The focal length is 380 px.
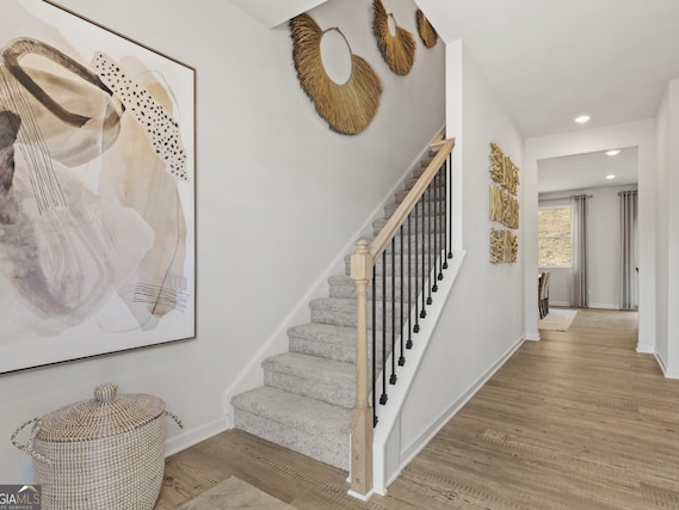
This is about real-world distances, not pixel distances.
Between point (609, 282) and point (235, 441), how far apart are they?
908 cm

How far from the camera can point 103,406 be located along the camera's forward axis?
166 cm

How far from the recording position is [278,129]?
9.41ft

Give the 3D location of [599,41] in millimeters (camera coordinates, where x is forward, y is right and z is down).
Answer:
(2803, 1927, -1581)

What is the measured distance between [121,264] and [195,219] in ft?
1.60

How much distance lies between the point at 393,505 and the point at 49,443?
56.5 inches

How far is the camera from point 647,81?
342 centimetres

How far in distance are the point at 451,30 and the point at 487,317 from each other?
7.69 feet

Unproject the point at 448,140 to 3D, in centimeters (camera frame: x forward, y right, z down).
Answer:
(284, 81, -85)

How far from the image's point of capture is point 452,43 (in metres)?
2.91

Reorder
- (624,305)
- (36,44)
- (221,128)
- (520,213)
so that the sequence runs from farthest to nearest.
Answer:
(624,305) → (520,213) → (221,128) → (36,44)

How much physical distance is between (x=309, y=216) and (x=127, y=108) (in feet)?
4.95

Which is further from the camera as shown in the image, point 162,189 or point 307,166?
point 307,166

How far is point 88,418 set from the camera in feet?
5.18

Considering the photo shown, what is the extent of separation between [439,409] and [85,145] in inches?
98.5

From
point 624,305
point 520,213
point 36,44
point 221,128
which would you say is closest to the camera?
point 36,44

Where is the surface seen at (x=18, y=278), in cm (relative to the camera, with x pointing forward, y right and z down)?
(164, -135, 10)

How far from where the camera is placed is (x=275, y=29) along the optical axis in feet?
9.34

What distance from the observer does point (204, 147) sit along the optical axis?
237 cm

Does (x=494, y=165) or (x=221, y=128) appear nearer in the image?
(x=221, y=128)

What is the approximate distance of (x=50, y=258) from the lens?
1.73m

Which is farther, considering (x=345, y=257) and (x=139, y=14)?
(x=345, y=257)

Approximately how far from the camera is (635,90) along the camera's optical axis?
360 cm
